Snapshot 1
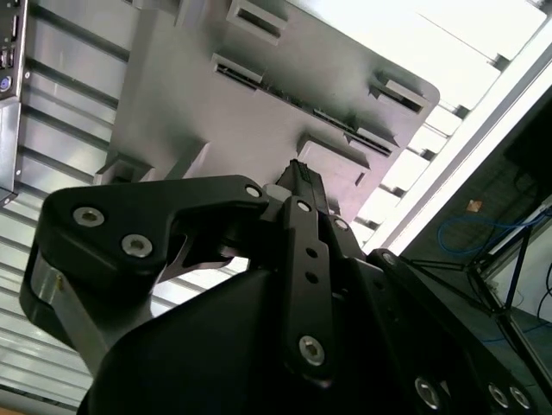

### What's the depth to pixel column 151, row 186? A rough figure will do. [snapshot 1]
96 millimeters

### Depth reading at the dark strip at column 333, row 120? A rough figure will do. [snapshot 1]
247 millimeters

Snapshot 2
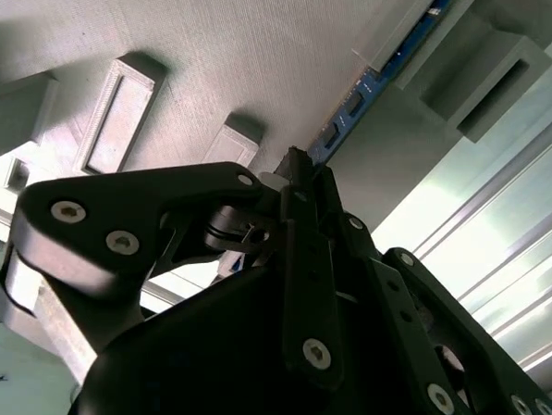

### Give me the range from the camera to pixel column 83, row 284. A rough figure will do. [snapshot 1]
73 millimeters

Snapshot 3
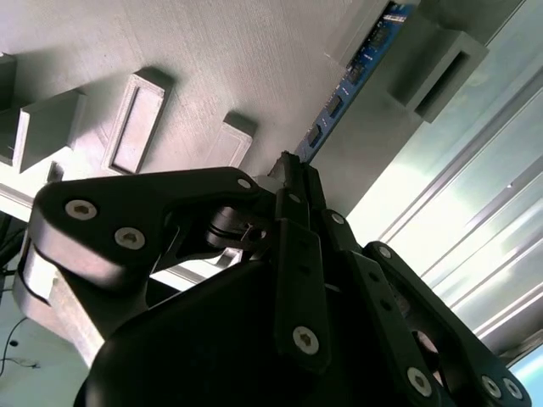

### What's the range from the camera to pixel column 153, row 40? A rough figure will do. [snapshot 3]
156 millimeters

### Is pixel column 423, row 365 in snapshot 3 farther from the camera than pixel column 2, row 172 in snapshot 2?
no

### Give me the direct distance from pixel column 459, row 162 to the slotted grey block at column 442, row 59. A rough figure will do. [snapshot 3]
73 millimeters

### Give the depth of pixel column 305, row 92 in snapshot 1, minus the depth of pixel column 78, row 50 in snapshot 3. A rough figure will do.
90 millimeters

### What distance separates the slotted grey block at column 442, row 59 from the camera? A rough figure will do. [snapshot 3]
135 millimeters

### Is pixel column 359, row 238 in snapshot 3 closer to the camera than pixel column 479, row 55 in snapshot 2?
no

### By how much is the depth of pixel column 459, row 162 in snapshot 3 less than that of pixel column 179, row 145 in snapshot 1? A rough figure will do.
91 millimeters

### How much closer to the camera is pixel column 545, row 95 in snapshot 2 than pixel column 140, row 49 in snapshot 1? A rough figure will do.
91 millimeters

